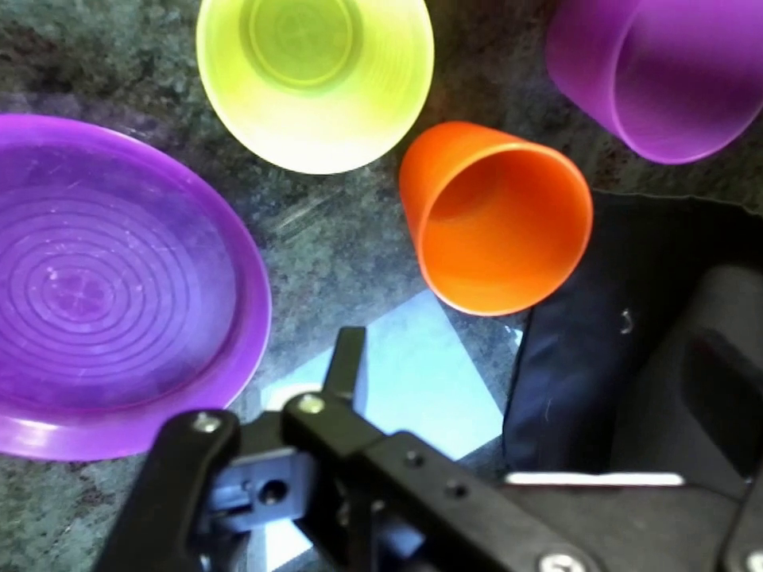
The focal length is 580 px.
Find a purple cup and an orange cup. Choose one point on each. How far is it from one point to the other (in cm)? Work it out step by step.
Purple cup: at (687, 80), depth ≈ 26.8 cm
Orange cup: at (499, 226), depth ≈ 29.3 cm
Difference in the image plane ≈ 10.5 cm
Depth difference = 29.3 - 26.8 = 2.5 cm
Straight-line distance = sqrt(difference in the image plane^2 + depth difference^2) = sqrt(10.5^2 + 2.5^2) = 10.8 cm
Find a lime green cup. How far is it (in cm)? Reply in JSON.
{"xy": [313, 80], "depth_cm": 27.1}
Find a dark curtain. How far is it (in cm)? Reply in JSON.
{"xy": [614, 342], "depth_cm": 39.7}
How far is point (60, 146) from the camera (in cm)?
25.8
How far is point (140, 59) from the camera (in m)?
0.252
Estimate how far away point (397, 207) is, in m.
0.315
